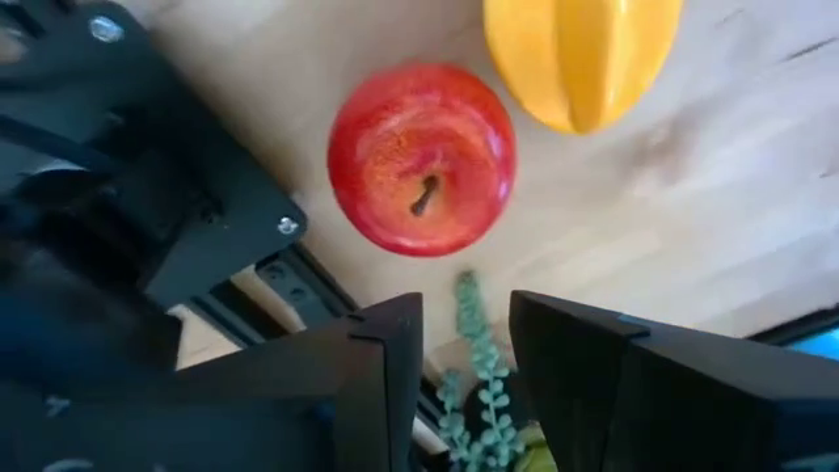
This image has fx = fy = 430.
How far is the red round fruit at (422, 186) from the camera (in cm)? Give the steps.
Real size ≈ 7.5 cm
Opposite edges: (422, 63), (422, 256)
Size in the image = 256 - 63 = 193 px
Depth = focal length · real size / size in the image = 430 · 7.5 / 193 = 16.7 cm
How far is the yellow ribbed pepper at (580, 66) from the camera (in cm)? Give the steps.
Real size ≈ 6.5 cm
Opposite edges: (496, 66), (662, 66)
Size in the image = 662 - 496 = 166 px
Depth = focal length · real size / size in the image = 430 · 6.5 / 166 = 16.8 cm
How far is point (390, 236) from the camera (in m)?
0.170
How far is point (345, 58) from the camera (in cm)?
19.3
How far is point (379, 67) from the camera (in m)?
0.198
